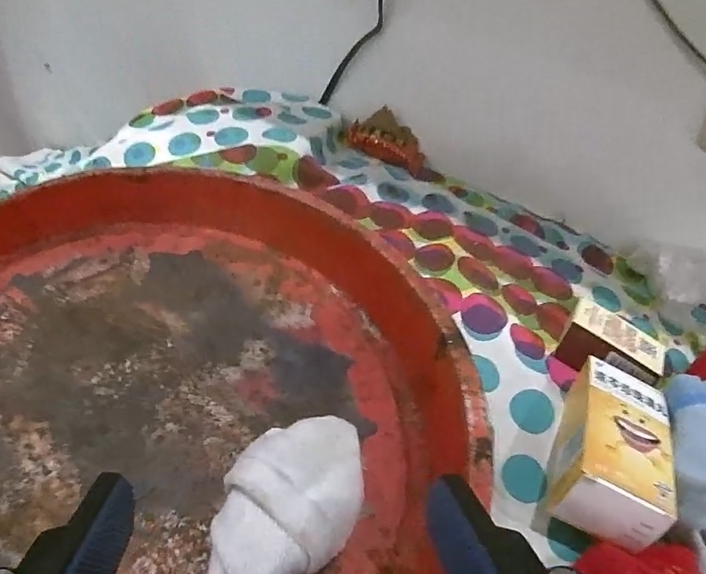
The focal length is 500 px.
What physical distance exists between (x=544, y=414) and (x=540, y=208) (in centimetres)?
19.6

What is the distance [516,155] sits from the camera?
35.9cm

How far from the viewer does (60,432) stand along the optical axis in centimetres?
18.0

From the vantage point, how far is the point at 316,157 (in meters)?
0.36

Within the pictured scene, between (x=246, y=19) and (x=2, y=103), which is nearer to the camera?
(x=246, y=19)

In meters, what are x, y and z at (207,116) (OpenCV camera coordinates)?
(-0.108, -0.135, 0.359)

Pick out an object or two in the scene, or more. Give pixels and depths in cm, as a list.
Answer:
- tight rolled white sock (289, 502): 14.9 cm

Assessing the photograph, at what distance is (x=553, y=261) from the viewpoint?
12.92 inches

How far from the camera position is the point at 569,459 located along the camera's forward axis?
18.2 centimetres

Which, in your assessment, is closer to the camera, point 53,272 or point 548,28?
point 53,272

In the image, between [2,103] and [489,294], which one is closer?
[489,294]

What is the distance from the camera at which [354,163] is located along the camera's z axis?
37.9 centimetres

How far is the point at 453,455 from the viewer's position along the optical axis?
0.18 metres

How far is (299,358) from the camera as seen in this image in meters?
0.23

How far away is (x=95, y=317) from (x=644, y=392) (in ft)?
0.92

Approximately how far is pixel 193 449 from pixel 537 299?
0.22 m

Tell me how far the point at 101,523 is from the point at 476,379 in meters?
0.15

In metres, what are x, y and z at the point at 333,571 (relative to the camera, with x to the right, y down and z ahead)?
(-0.004, 0.103, 0.160)
